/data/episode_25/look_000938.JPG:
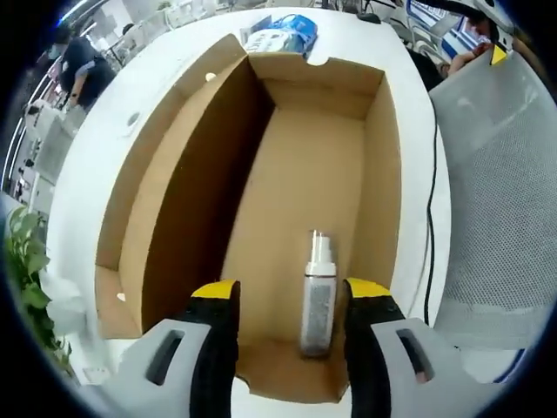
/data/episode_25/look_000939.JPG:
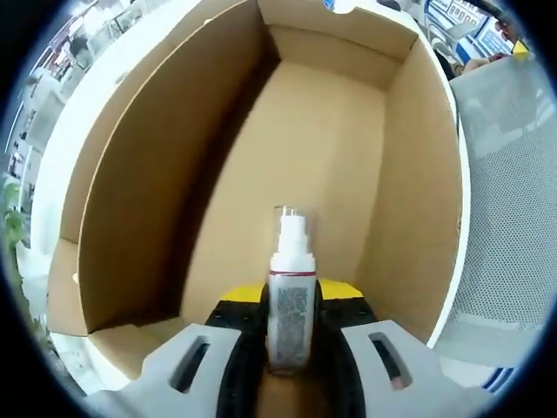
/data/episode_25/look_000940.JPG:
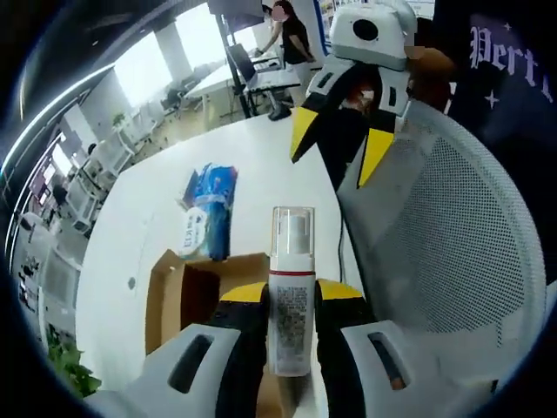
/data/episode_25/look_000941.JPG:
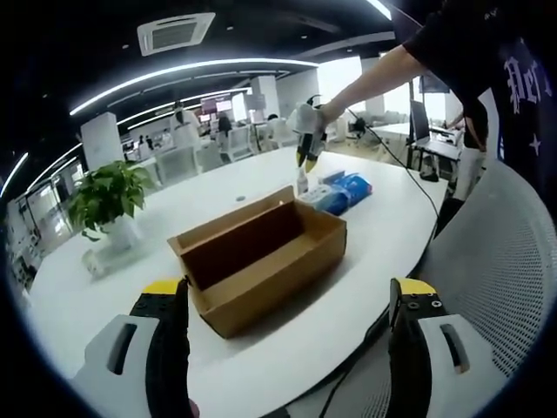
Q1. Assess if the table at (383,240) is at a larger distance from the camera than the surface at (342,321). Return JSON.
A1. {"result": true}

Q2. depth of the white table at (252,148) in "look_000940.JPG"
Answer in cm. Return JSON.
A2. {"result_cm": 59.9}

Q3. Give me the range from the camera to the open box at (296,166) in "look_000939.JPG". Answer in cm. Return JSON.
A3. {"result_cm": 14.3}

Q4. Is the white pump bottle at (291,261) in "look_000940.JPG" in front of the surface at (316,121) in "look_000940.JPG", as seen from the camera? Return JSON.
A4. {"result": true}

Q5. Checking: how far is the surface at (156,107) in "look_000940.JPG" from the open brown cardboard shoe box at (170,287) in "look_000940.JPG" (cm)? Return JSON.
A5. {"result_cm": 442.3}

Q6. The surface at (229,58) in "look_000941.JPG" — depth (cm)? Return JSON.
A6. {"result_cm": 336.6}

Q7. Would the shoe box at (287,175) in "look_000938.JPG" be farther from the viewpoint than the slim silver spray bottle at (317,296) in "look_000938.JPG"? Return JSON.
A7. {"result": true}

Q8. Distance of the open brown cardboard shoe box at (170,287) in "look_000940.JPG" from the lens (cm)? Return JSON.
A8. {"result_cm": 31.5}

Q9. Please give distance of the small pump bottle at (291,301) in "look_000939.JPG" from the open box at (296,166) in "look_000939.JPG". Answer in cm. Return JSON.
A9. {"result_cm": 9.7}

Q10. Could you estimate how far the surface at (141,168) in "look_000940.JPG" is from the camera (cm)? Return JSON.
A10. {"result_cm": 75.1}

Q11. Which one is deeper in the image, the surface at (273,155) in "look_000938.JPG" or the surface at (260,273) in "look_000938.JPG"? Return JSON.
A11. {"result": "surface at (273,155) in \"look_000938.JPG\""}

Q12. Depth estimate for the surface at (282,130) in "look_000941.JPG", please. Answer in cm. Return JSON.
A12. {"result_cm": 314.3}

